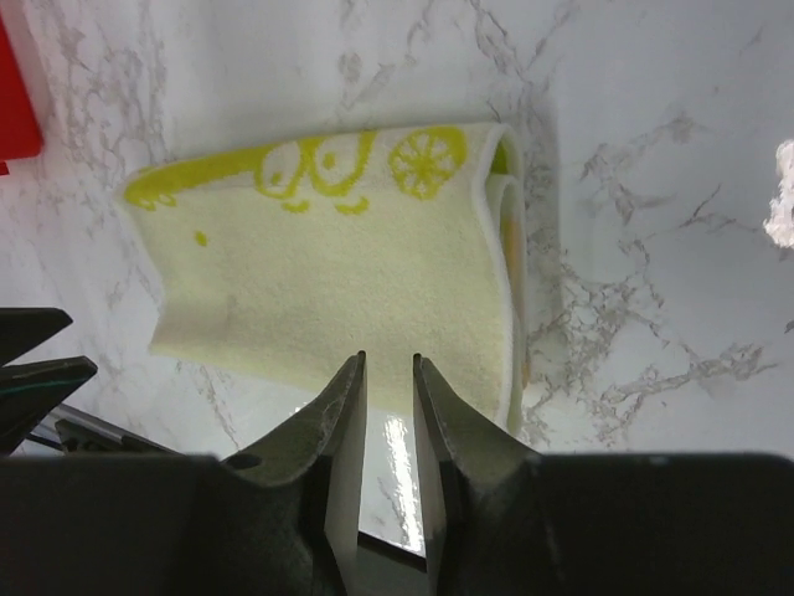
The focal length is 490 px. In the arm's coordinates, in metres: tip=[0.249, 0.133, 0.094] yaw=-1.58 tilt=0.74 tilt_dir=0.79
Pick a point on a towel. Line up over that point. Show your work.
Towel: at (304, 253)
Spot straight below the gripper: (468, 307)
Error right in the picture ≈ -0.089 m
Error up in the picture ≈ 0.008 m
Picture right, in the arm's axes = (cos(yaw), sin(yaw)) = (cos(-1.58), sin(-1.58)) = (-0.009, -1.000)
Picture up, in the arm's axes = (-sin(yaw), cos(yaw)) = (1.000, -0.009)
Move = error right × picture right + error up × picture up = -0.089 × (-0.009, -1.000) + 0.008 × (1.000, -0.009) = (0.009, 0.089) m
Target = tip + move = (0.249, 0.133) + (0.009, 0.089) = (0.258, 0.222) m
Length of the move = √(0.009² + 0.089²) = 0.089 m
Lined up already (within 0.02 m)? 0.089 ≥ 0.02, so no
